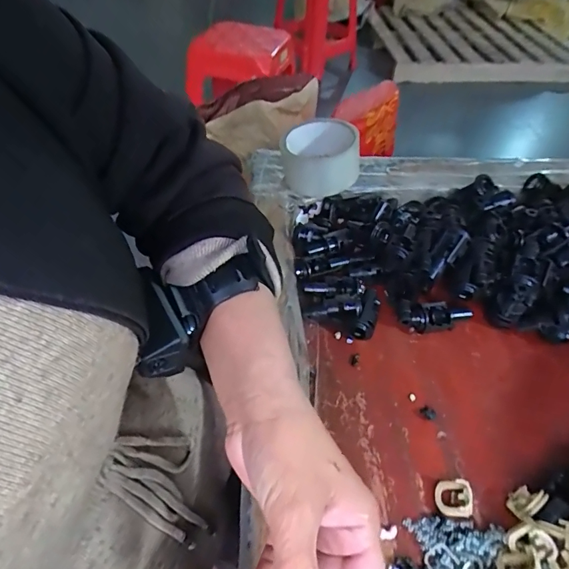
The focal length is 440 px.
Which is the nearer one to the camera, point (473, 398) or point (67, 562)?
point (67, 562)

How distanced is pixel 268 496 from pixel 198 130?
224 mm

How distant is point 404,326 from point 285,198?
0.678 feet

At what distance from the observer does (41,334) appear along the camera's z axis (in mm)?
160

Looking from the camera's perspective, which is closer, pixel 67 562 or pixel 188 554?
pixel 67 562

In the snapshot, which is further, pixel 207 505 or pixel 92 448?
pixel 207 505

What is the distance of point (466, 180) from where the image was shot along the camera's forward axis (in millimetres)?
528

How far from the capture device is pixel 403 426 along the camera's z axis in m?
0.342

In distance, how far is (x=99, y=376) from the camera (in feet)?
0.602

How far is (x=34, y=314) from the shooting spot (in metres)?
0.160

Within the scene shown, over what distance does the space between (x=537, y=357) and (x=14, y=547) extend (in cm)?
40.9

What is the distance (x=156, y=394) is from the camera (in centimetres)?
30.4

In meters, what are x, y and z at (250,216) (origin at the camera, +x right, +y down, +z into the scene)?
(-0.022, -0.044, 0.285)

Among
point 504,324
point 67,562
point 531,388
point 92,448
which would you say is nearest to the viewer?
point 92,448

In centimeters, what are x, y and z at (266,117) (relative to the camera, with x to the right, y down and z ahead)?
(-2.9, -27.9, 72.8)

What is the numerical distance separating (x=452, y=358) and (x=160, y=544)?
27.5 centimetres

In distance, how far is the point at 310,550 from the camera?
0.186m

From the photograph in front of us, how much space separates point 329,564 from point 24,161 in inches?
9.09

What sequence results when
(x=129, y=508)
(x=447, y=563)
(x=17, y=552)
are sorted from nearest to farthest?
(x=17, y=552)
(x=129, y=508)
(x=447, y=563)

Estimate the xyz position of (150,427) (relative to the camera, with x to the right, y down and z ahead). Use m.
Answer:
(-0.087, 0.092, 0.281)

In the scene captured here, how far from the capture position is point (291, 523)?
0.185 meters

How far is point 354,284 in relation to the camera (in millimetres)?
421

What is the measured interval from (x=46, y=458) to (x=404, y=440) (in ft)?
0.848
